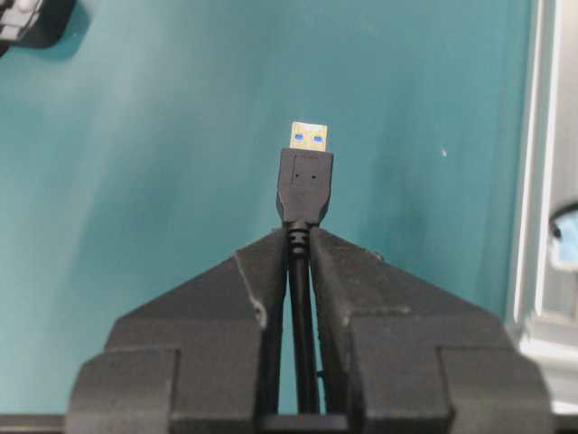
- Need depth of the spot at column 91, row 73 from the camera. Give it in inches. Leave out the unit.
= 10
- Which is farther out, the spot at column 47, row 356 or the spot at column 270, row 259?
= spot at column 47, row 356
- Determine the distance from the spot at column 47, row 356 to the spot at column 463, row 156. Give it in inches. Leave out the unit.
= 7
